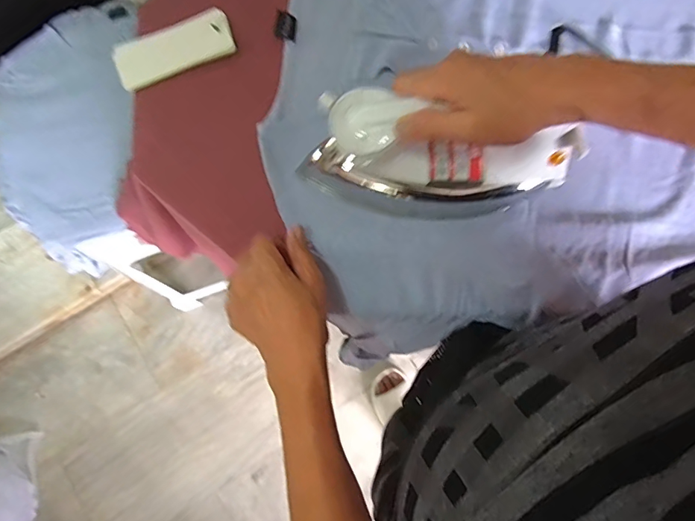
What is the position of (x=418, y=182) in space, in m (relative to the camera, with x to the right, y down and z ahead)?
(0.063, -0.068, 0.411)

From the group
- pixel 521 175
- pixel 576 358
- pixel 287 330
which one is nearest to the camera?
pixel 576 358

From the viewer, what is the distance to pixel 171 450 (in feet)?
3.92

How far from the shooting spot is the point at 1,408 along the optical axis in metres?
1.21

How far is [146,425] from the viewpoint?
1205 millimetres

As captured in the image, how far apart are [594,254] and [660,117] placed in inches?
6.90

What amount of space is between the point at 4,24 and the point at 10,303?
772 mm

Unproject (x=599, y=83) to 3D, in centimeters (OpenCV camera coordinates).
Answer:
(15.6, -10.9, 28.9)

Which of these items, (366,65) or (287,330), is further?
(366,65)

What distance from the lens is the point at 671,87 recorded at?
0.28 meters

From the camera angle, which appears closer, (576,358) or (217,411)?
(576,358)

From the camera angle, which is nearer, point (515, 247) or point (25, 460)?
point (515, 247)

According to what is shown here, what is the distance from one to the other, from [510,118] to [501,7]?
24.0 cm

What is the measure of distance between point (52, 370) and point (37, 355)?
5.5cm

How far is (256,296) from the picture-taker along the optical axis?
0.38 meters

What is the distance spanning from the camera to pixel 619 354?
20.9 centimetres

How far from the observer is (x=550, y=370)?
22.6cm

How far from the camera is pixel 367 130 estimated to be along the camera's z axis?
0.35 m

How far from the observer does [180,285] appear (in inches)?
49.84

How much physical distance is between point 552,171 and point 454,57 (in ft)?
0.48

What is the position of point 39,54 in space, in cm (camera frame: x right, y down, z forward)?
(-45.3, -30.2, 69.4)

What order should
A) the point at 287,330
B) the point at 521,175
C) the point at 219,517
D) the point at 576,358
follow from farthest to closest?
1. the point at 219,517
2. the point at 521,175
3. the point at 287,330
4. the point at 576,358

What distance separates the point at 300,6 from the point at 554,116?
1.003 ft
